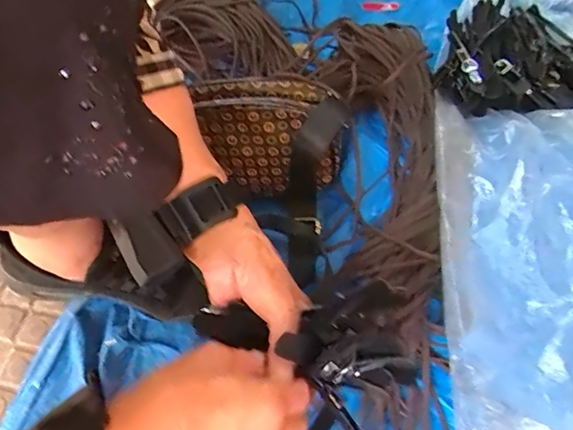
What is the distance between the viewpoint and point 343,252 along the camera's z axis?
1.700ft

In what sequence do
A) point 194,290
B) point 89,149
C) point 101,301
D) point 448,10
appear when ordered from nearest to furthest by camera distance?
point 89,149 → point 194,290 → point 101,301 → point 448,10

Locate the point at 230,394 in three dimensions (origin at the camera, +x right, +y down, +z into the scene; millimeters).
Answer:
(-31, 102, 260)

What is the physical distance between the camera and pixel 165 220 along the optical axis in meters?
0.341

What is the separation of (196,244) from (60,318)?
250 mm

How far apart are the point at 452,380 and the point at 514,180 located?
0.221 meters

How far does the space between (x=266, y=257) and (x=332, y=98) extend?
0.687 feet

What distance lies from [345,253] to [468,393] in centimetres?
18.7

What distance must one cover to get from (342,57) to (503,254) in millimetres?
311

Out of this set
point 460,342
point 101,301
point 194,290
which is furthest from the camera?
point 101,301

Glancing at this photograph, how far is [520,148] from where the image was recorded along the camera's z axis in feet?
1.747

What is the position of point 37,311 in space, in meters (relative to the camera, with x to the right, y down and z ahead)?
(-0.278, 0.108, 0.520)

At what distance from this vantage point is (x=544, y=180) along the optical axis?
49.7 centimetres

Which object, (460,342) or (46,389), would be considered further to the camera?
(46,389)

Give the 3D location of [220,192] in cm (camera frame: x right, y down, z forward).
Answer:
(-5.0, -1.7, 35.3)

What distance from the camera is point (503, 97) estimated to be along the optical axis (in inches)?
22.19

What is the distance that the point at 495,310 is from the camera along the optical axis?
0.433m

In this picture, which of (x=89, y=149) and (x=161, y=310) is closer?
(x=89, y=149)

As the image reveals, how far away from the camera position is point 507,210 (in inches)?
19.02

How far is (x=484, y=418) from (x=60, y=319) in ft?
1.433

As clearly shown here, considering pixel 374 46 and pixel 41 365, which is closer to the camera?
pixel 41 365

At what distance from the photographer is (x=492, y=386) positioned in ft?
1.331

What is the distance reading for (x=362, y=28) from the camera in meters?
0.605
